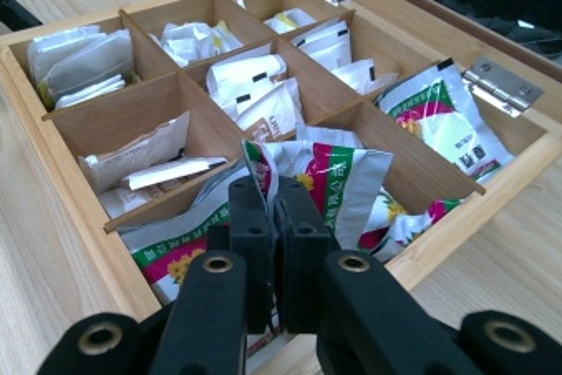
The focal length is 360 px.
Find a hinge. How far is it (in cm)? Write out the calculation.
Pixel: (494, 83)
Endpoints: (471, 68), (531, 105)
Size in the image = sqrt((531 - 471)^2 + (105 - 68)^2) = 70 px
True size: about 3.7 cm
Depth = focal length * true size / size in the image = 360 * 3.7 / 70 = 19.0 cm
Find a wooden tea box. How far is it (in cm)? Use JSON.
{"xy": [406, 34], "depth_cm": 23.4}
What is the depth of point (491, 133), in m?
0.20
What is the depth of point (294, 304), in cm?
7.9
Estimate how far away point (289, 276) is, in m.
0.08
